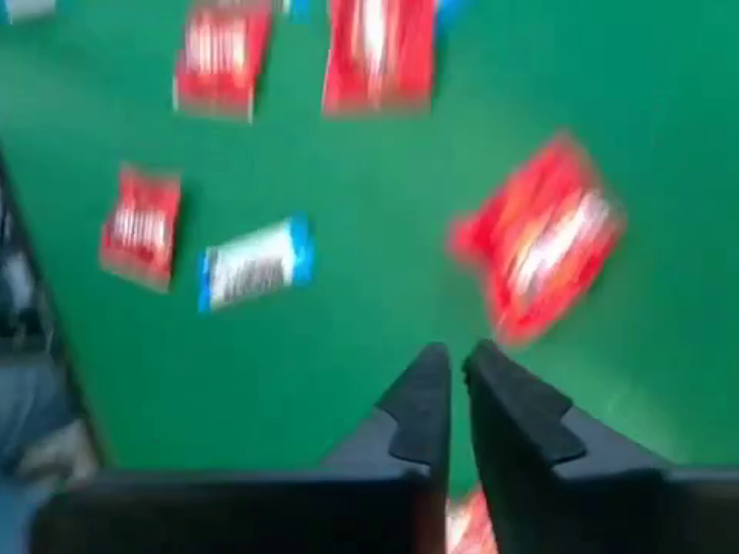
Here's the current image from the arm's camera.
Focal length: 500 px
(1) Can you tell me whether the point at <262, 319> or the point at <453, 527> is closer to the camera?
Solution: the point at <453, 527>
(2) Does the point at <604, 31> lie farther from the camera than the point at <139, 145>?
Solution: no
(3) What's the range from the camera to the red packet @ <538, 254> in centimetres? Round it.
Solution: about 23 cm
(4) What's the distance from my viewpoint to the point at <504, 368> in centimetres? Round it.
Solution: about 9 cm
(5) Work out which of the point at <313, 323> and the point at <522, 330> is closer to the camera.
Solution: the point at <522, 330>
